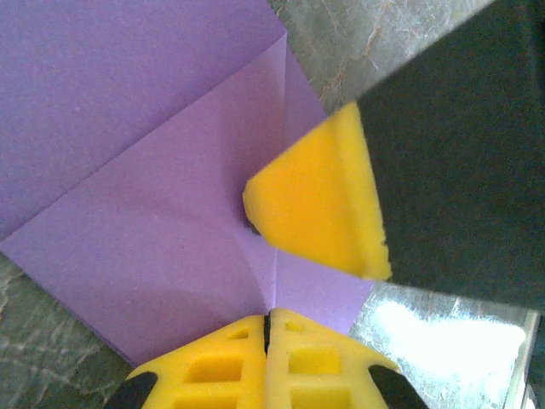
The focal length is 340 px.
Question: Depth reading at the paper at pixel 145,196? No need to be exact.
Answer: 8 cm.

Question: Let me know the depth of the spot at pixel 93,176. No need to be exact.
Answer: 7 cm.

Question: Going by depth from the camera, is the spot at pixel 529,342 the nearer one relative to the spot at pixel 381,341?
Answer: No.

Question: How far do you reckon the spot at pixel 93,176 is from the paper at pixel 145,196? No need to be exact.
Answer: 1 cm.

